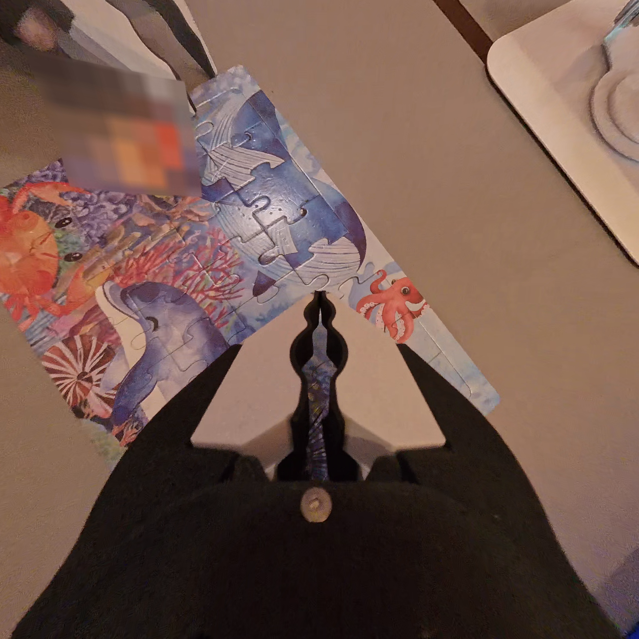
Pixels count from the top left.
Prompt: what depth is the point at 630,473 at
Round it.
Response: That's 0.18 metres.

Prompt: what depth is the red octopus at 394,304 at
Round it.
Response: That's 0.18 metres.

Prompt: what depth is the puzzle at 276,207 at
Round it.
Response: That's 0.19 metres.

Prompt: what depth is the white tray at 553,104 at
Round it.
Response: That's 0.21 metres.

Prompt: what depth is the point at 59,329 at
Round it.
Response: That's 0.16 metres.

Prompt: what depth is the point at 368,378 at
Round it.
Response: That's 0.08 metres.

